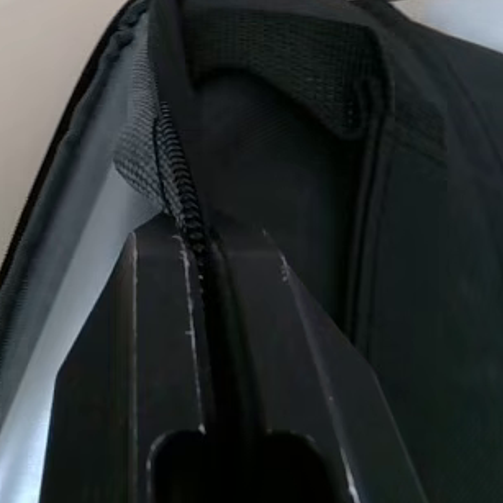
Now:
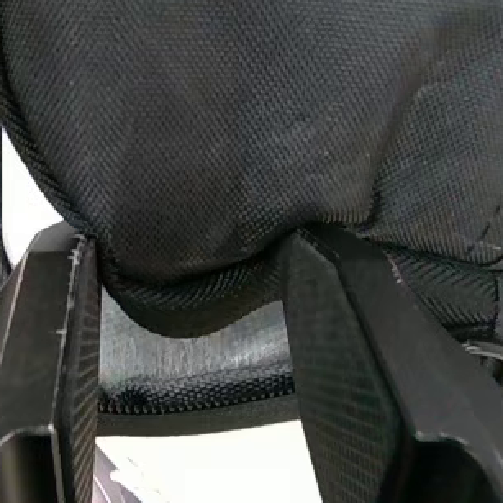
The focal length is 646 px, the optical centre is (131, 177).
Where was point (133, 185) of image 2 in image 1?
moved
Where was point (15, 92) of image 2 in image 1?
moved
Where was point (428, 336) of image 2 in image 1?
on the gripper
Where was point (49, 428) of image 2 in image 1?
on the gripper
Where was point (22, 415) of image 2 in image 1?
on the gripper
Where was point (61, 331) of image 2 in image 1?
on the gripper
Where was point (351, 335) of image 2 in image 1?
on the gripper
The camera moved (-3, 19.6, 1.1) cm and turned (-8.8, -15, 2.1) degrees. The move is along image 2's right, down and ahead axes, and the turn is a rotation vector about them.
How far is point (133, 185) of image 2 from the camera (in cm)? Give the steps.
In image 1: it moved, so can't triangulate
Depth ≈ 8.8 cm
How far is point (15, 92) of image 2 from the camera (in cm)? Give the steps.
In image 1: it moved, so can't triangulate
Depth ≈ 8.4 cm
